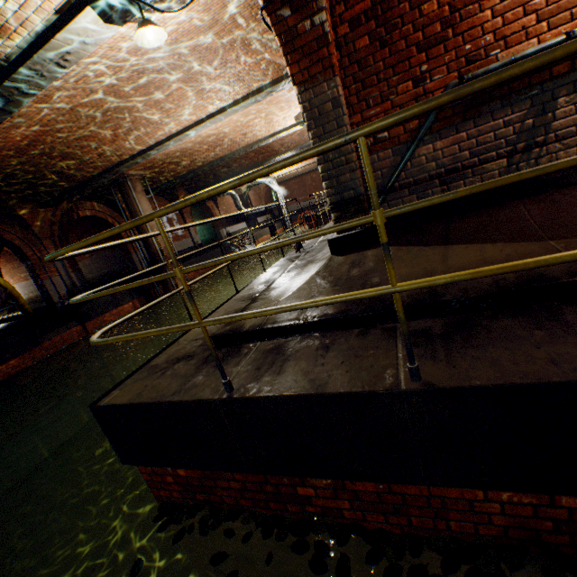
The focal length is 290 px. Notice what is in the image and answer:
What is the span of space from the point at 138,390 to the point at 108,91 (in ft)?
23.6

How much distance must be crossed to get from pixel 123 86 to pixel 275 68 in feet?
12.1

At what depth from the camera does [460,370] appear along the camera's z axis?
1560 millimetres

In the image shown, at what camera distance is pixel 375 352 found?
1986 millimetres

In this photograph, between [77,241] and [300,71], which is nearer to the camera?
[300,71]

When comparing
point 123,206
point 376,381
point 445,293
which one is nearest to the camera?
point 376,381

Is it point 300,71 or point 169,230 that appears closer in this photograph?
point 300,71

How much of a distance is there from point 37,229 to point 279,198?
67.2 ft

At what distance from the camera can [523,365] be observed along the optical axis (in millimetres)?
1457

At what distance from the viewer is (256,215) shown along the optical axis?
33.5 metres

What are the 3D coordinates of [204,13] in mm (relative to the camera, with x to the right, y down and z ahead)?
(-1491, -4870, 5102)

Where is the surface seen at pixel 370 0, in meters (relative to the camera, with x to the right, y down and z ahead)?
(0.80, -2.80, 2.80)

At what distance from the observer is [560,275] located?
1957mm

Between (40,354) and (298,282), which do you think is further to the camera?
(40,354)

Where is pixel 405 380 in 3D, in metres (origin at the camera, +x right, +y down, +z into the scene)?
(0.66, 0.52, 1.62)

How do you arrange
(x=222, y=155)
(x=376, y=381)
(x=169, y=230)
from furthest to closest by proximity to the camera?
1. (x=222, y=155)
2. (x=169, y=230)
3. (x=376, y=381)

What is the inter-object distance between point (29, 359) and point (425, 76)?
13469 mm

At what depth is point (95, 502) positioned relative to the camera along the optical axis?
8586 millimetres

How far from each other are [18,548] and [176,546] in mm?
4769

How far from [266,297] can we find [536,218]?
287 centimetres

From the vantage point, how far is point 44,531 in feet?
26.2

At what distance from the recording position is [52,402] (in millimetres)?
10453

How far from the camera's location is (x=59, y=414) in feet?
34.6
